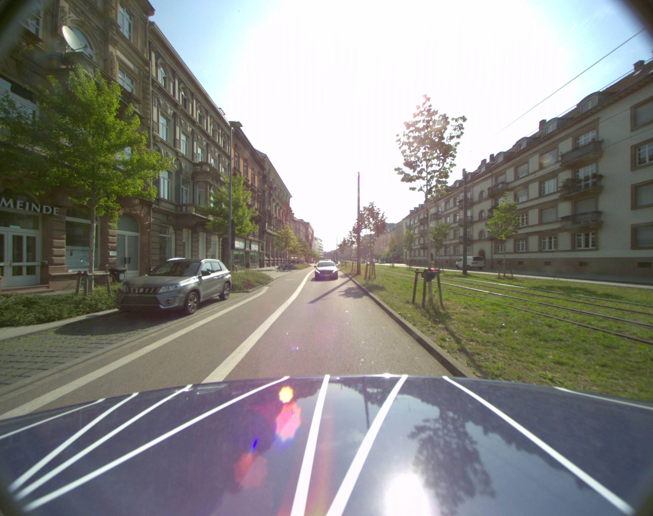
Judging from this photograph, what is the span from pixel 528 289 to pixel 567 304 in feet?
14.8

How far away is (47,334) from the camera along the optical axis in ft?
15.9

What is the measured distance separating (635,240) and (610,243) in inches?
62.2

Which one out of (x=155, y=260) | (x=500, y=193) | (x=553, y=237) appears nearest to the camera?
(x=155, y=260)

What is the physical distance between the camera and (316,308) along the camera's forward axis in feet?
26.3

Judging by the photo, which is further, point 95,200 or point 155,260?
point 155,260

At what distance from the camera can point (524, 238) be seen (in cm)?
2868

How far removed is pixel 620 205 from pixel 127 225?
36620 mm

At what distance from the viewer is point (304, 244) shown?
55572 mm

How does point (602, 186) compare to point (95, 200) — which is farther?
point (602, 186)

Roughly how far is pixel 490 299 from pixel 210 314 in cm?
1059

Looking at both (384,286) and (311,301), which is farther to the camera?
(384,286)

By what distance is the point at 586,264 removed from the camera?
22056mm

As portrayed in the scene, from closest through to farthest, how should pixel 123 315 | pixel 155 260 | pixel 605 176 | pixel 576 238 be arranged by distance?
1. pixel 123 315
2. pixel 155 260
3. pixel 605 176
4. pixel 576 238

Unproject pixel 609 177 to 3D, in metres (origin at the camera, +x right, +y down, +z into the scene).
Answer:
(24.37, -7.18, 19.83)

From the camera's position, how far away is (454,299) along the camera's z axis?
30.2 ft

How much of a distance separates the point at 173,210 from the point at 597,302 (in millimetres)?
23468

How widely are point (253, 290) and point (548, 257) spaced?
3153 centimetres

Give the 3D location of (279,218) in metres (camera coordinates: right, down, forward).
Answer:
(-10.68, -9.25, 50.92)

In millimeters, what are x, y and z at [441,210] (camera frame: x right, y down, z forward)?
(25312, -11235, 50967)

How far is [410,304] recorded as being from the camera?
25.2ft

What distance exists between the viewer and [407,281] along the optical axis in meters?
16.2

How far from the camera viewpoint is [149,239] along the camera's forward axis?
14423 millimetres
